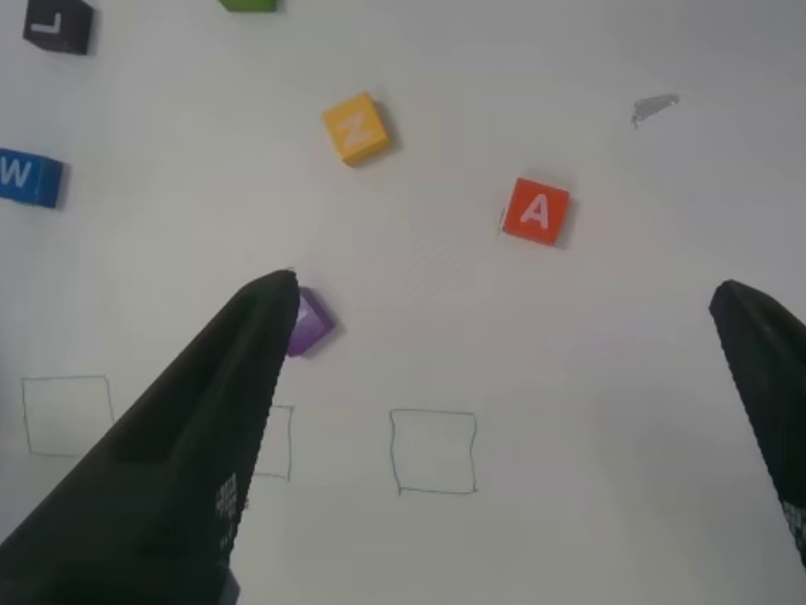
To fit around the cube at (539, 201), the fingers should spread three centimetres.
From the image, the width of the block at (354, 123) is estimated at three centimetres.
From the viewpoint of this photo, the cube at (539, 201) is thirty-one centimetres away.
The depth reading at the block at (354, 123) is thirty-two centimetres.
